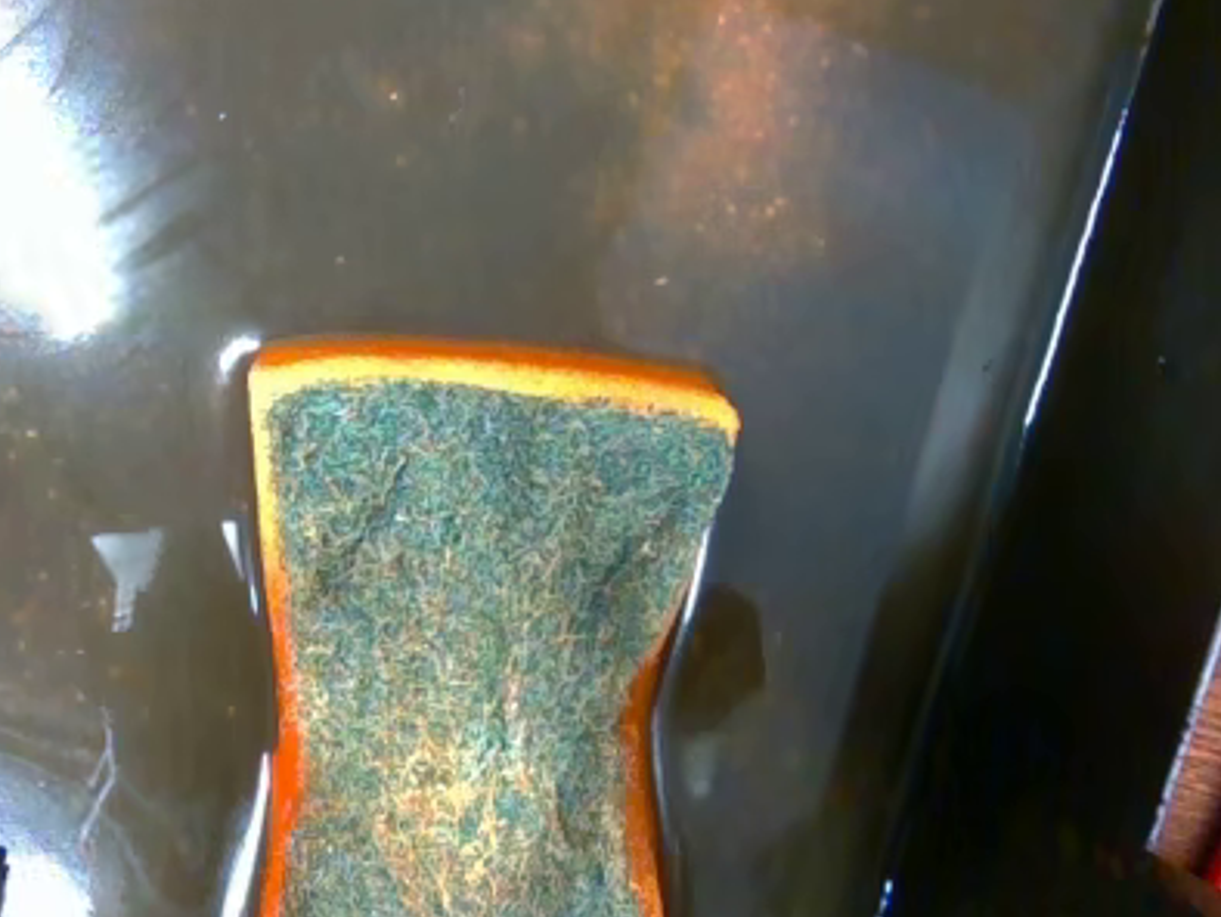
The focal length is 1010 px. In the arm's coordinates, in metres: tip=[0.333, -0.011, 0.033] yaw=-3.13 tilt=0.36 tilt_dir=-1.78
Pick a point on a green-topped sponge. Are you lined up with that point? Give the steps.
Green-topped sponge: pixel (472, 710)
Going straight down, the gripper lands at: (483, 771)
Gap right in the picture ≈ -0.001 m
Gap up in the picture ≈ 0.008 m
Picture right, in the arm's axes = (cos(yaw), sin(yaw)) = (cos(-3.13), sin(-3.13)) = (-1.000, -0.012)
Picture up, in the arm's axes = (-sin(yaw), cos(yaw)) = (0.012, -1.000)
Move = gap right × picture right + gap up × picture up = -0.001 × (-1.000, -0.012) + 0.008 × (0.012, -1.000) = (0.001, -0.008) m
New position = tip + move = (0.333, -0.011) + (0.001, -0.008) = (0.334, -0.019) m
Distance to move = √(0.001² + (-0.008)²) = 0.008 m
Lined up (within 0.02 m)? 0.008 < 0.02, so yes
